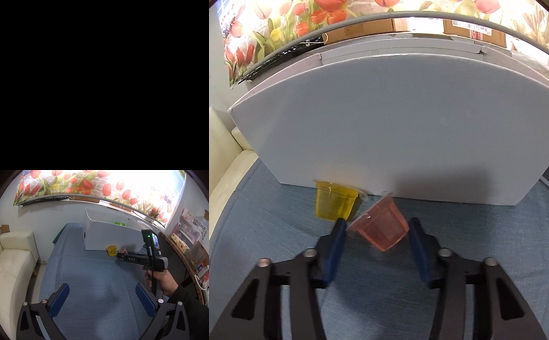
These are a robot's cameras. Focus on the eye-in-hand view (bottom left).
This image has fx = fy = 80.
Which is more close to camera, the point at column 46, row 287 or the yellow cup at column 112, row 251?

the point at column 46, row 287

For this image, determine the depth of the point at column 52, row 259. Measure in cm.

23 cm

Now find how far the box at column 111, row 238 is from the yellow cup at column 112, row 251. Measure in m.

0.05 m

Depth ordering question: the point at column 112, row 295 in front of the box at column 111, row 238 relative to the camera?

yes

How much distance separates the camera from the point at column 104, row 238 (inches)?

11 in

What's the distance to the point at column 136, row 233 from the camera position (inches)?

12 in

